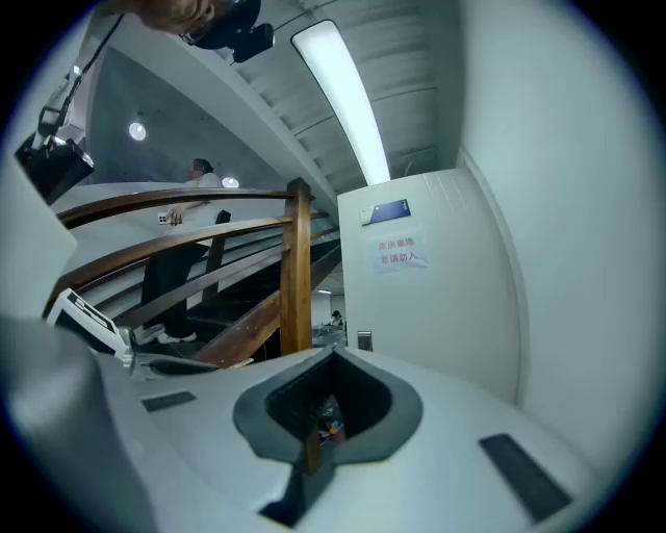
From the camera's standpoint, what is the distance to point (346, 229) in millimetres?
908

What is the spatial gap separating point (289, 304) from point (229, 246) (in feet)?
5.268

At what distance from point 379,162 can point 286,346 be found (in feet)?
4.468

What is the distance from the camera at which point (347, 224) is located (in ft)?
2.994

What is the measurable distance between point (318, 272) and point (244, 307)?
0.744 m

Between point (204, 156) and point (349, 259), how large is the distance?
1992mm

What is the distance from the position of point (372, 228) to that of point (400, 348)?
2.060 ft

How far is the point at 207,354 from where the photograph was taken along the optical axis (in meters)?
0.504

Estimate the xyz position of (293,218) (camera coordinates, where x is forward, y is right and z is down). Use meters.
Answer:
(1.078, -0.290, -0.352)

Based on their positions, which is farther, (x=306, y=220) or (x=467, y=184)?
(x=306, y=220)

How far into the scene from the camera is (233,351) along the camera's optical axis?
0.615 metres

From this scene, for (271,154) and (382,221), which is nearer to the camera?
(382,221)

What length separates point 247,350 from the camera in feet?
2.237

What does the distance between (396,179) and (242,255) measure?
2127 mm

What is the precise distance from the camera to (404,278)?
0.720 meters

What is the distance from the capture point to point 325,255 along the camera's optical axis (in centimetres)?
174.3

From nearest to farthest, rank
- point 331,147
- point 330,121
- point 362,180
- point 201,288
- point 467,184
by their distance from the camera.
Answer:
point 201,288
point 467,184
point 330,121
point 331,147
point 362,180

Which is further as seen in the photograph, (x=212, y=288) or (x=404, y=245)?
(x=212, y=288)

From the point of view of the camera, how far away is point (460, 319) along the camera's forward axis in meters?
0.575

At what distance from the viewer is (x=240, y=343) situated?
26.09 inches

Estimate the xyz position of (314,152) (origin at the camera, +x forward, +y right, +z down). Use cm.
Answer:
(118.6, -17.2, -99.9)

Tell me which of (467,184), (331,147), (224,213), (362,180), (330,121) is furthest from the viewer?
(224,213)

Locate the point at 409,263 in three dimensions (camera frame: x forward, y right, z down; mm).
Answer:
(725, 366, -17)
